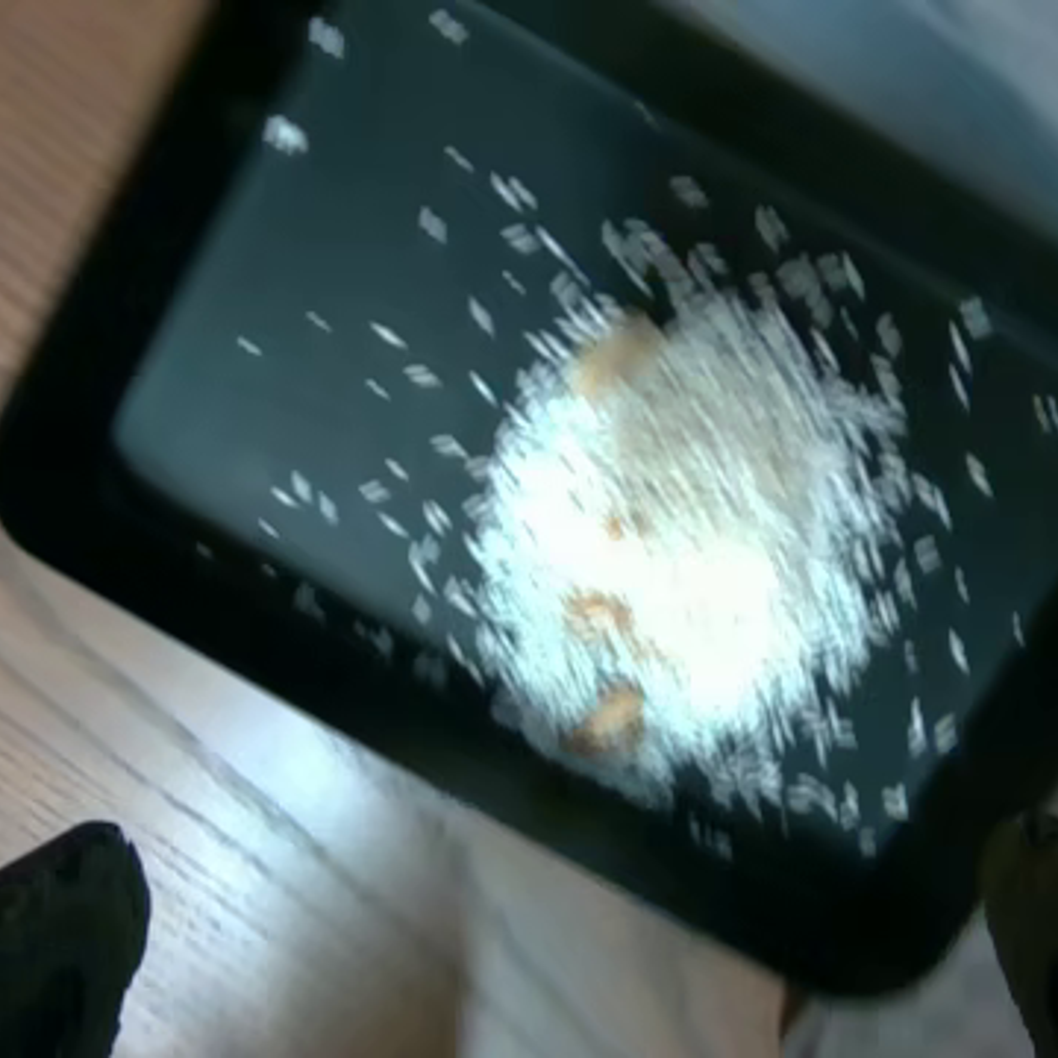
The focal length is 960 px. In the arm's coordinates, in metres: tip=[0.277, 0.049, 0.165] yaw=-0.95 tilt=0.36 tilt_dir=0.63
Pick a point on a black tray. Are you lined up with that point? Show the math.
Black tray: pixel (168, 415)
Where the gripper would land: (554, 595)
Gap right in the picture ~ -0.109 m
Gap up in the picture ~ 0.049 m
Picture right, in the arm's axes = (cos(yaw), sin(yaw)) = (cos(-0.95), sin(-0.95)) = (0.582, -0.813)
Picture up, in the arm's axes = (-sin(yaw), cos(yaw)) = (0.813, 0.582)
Move = gap right * picture right + gap up * picture up = -0.109 * (0.582, -0.813) + 0.049 * (0.813, 0.582) = (-0.024, 0.117) m
New position = tip + move = (0.277, 0.049) + (-0.024, 0.117) = (0.253, 0.166) m
Distance to move = sqrt((-0.024)**2 + 0.117**2) = 0.119 m
Lined up (within 0.02 m)? 0.119 >= 0.02, so no
